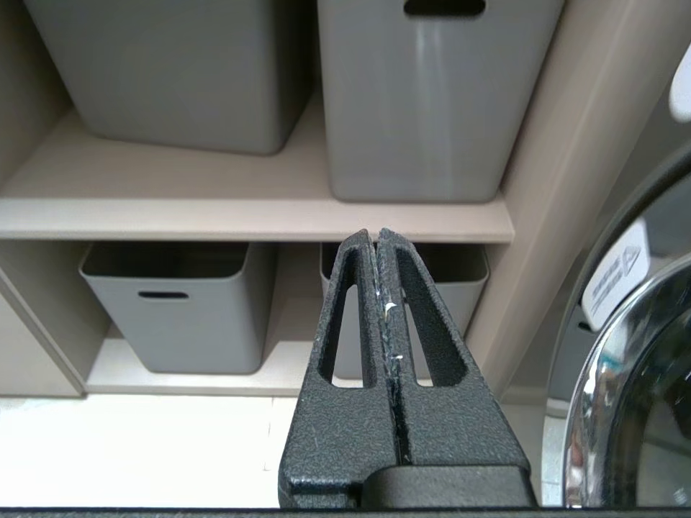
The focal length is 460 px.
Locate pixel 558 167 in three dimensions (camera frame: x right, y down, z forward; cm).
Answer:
(22.5, -9.7, 50.0)

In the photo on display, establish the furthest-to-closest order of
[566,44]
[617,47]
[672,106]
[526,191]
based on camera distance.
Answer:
[526,191] > [566,44] > [617,47] > [672,106]

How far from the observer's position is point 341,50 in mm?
488

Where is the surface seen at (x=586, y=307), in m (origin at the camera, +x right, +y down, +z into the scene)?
(0.221, 0.044, 0.433)

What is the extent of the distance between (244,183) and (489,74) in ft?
1.188

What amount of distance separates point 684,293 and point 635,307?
43 mm

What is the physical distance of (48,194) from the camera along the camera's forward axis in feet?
2.147

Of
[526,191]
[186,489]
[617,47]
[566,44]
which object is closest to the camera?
[617,47]

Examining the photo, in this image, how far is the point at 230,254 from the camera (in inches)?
37.41

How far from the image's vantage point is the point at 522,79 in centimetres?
51.0

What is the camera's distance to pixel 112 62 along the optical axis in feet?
2.090

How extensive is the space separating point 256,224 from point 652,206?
441 millimetres

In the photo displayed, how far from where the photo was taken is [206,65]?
620 millimetres

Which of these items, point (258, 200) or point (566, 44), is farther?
point (258, 200)

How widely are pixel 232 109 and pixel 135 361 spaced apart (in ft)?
1.844

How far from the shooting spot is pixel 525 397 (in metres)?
0.591

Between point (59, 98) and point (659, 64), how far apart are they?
871 mm

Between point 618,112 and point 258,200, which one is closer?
point 618,112

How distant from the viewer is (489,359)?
745 mm

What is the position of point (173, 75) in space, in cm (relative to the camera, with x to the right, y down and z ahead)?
(-23.8, -25.4, 63.8)

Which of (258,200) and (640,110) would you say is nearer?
(640,110)

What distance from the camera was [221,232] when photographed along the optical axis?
61.4cm

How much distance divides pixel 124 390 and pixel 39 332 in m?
0.220
